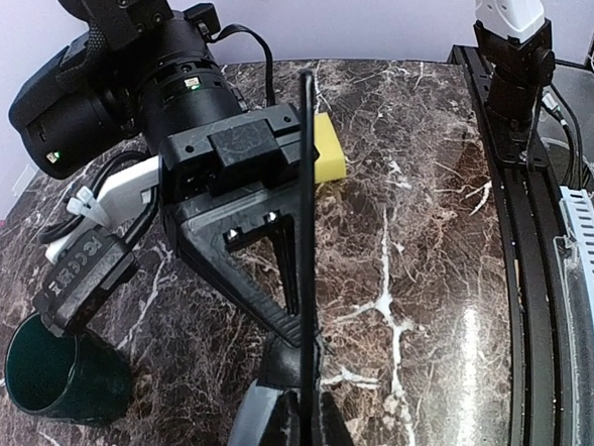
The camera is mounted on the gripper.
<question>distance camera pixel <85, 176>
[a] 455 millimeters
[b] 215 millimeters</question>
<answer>[a] 455 millimeters</answer>
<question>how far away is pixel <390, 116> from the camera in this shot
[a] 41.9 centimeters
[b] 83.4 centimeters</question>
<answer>[a] 41.9 centimeters</answer>
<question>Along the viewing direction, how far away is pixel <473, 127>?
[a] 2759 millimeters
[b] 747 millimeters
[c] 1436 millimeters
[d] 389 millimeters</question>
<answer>[d] 389 millimeters</answer>
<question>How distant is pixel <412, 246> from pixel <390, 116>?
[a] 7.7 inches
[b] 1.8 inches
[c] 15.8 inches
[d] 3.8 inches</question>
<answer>[a] 7.7 inches</answer>
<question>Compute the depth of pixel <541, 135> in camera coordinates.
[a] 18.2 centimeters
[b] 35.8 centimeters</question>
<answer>[b] 35.8 centimeters</answer>
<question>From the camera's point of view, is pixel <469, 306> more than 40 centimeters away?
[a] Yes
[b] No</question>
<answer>[b] No</answer>
